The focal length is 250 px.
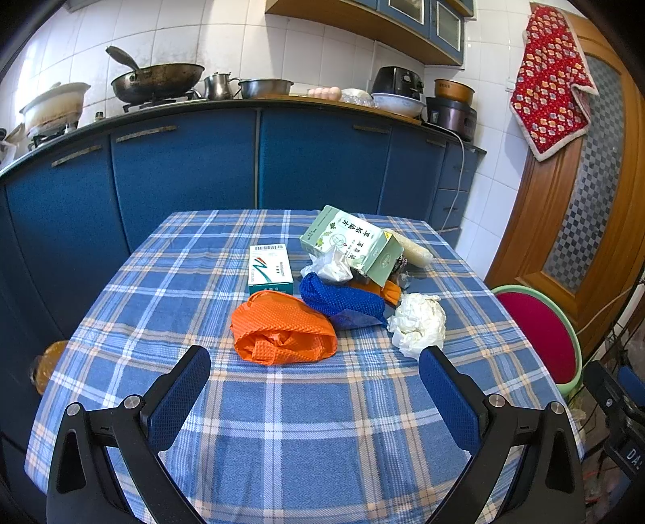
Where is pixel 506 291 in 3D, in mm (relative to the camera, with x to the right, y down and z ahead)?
(362, 30, 373)

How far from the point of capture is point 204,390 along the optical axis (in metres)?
0.17

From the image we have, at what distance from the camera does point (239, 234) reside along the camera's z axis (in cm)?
39.6

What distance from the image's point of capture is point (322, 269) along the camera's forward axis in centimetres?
22.0

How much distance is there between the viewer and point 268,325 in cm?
19.1

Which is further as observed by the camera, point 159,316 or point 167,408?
point 159,316

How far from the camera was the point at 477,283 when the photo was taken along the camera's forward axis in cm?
32.9

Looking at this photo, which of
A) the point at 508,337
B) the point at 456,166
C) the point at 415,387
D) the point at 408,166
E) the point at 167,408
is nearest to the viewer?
the point at 167,408

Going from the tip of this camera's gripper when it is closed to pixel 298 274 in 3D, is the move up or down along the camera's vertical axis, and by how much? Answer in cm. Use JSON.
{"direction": "up", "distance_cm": 3.6}

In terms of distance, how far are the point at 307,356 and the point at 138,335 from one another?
178 millimetres

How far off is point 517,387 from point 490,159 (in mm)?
1382

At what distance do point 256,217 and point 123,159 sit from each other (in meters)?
0.37

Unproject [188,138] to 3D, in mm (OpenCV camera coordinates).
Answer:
(-304, -324, 464)

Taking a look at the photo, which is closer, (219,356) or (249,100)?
(219,356)

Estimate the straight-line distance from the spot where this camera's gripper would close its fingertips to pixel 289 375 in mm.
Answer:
85

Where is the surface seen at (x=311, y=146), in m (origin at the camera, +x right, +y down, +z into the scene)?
(-0.017, -0.365, 0.637)

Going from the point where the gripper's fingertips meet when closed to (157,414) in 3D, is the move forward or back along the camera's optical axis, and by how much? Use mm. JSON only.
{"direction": "back", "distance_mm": 72}

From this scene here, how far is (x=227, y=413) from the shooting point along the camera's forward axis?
0.16 metres

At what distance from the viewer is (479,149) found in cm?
100.4

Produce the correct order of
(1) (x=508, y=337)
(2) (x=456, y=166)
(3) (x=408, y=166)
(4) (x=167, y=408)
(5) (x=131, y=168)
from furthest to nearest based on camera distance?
(2) (x=456, y=166) → (3) (x=408, y=166) → (5) (x=131, y=168) → (1) (x=508, y=337) → (4) (x=167, y=408)

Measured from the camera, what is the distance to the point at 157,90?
0.46 m

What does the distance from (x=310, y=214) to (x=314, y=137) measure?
11.74 inches

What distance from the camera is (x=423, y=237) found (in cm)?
45.2

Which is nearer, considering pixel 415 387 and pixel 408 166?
pixel 415 387

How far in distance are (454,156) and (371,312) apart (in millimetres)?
1138

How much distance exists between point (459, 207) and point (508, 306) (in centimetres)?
105.0

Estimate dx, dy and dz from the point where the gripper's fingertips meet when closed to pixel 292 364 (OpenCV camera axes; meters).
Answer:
(-0.021, 0.042, 0.073)
